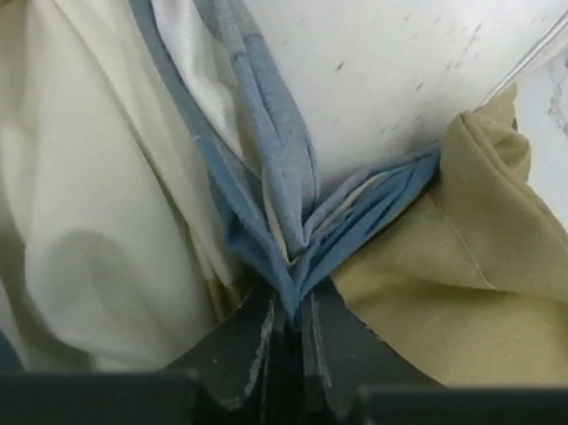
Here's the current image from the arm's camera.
sensor-to-spot at pixel <427, 240> distance	170mm.
nearer the camera, the spot at pixel <224, 346> or the spot at pixel <115, 274>	The spot at pixel <224, 346>.
distant one of the spot at pixel <286, 305>, the spot at pixel <439, 272>	The spot at pixel <439, 272>.
estimated 3D distance, the spot at pixel <224, 346> to the spot at pixel <439, 272>	91mm.
estimated depth of the spot at pixel <361, 359>	88mm.
Euclidean the spot at pixel <115, 274>–the spot at pixel <427, 240>	88mm.
camera-to-spot at pixel <343, 358> distance	89mm.
